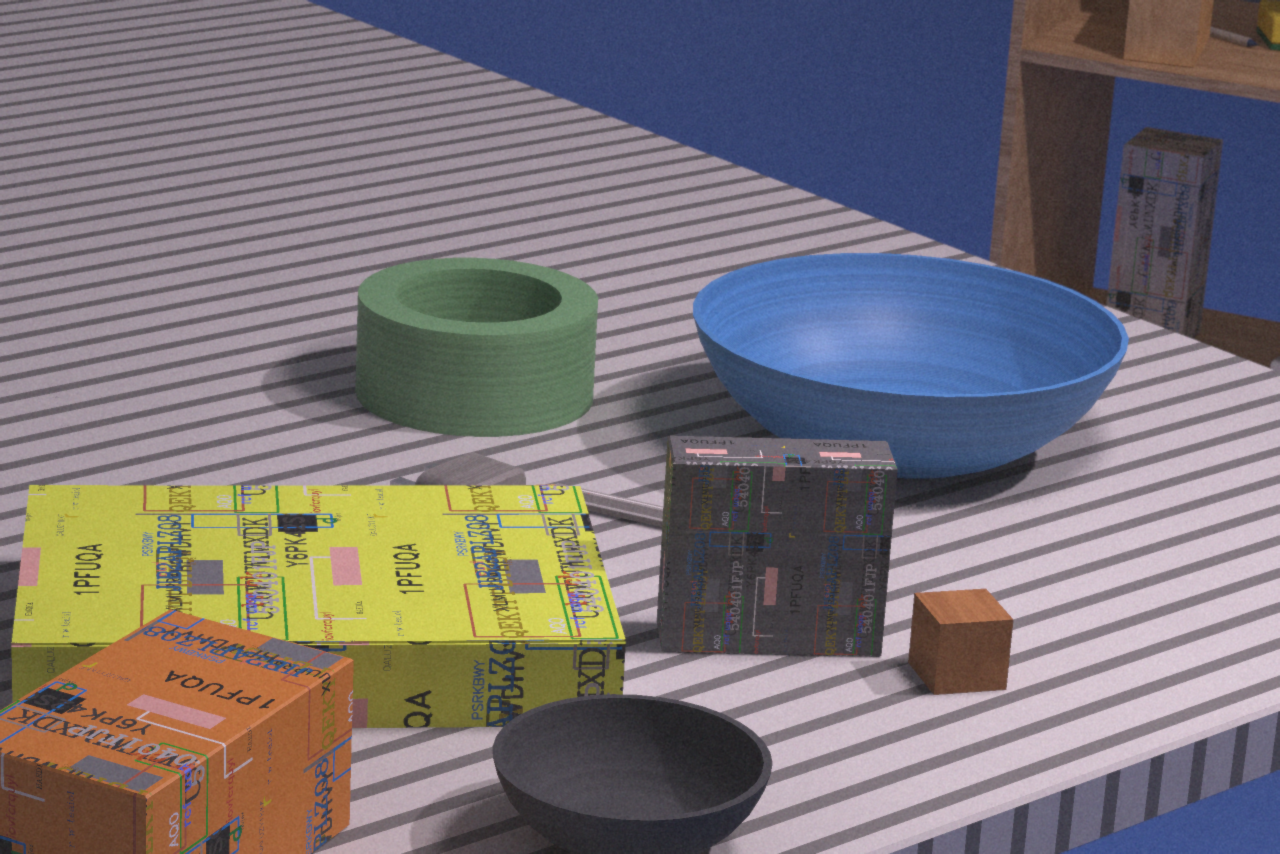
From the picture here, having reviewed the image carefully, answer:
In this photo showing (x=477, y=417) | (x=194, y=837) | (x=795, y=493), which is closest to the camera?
(x=194, y=837)

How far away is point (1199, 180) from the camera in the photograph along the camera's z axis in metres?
3.12

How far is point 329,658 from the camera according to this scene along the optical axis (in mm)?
1112

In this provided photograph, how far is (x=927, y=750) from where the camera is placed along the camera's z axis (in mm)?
1214

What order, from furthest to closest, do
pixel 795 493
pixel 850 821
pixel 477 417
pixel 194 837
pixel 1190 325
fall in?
pixel 1190 325 > pixel 477 417 > pixel 795 493 > pixel 850 821 > pixel 194 837

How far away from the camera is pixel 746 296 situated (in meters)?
1.54

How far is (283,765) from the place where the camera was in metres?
1.08

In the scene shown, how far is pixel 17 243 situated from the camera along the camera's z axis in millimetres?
1707

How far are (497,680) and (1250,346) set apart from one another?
6.923 ft

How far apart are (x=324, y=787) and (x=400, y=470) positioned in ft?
1.13

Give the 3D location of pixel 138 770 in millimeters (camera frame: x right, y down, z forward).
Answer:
(-154, 106, 1029)

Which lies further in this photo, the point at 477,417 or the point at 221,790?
the point at 477,417

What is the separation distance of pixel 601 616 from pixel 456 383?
0.897 ft

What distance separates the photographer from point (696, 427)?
1.51m

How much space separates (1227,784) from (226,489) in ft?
1.33

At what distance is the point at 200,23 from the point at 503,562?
0.96 meters

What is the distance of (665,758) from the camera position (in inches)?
45.92

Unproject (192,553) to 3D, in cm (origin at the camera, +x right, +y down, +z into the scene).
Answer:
(-16.9, 4.8, 126.1)

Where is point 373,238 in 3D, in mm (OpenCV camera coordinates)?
(-139, -98, 1745)

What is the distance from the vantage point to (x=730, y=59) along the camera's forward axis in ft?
17.77

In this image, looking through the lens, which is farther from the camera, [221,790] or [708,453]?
[708,453]

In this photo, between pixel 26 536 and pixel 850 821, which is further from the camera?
pixel 26 536

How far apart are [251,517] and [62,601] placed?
10.6 centimetres
